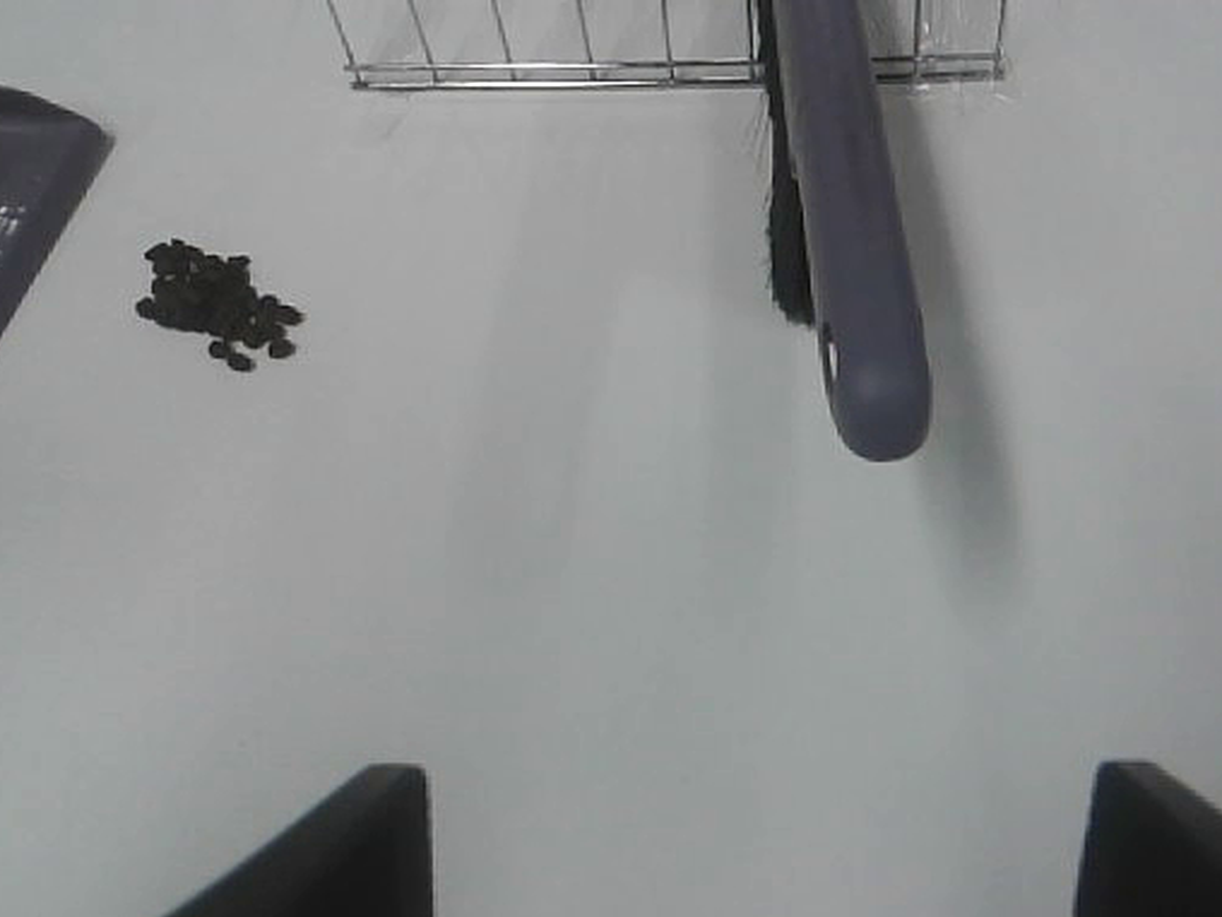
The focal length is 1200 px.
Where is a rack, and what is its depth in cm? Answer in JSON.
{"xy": [583, 46], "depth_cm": 56.8}
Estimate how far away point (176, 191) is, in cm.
53.8
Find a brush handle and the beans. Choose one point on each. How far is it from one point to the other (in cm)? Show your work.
Brush handle: at (838, 217), depth ~ 33.2 cm
Beans: at (215, 302), depth ~ 50.6 cm
Difference across the image ~ 24.8 cm
Depth difference = 50.6 - 33.2 = 17.4 cm
Straight-line distance = sqrt(difference across the image**2 + depth difference**2) = sqrt(24.8**2 + 17.4**2) = 30.3 cm
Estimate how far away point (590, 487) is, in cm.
46.1
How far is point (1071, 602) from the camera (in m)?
0.429
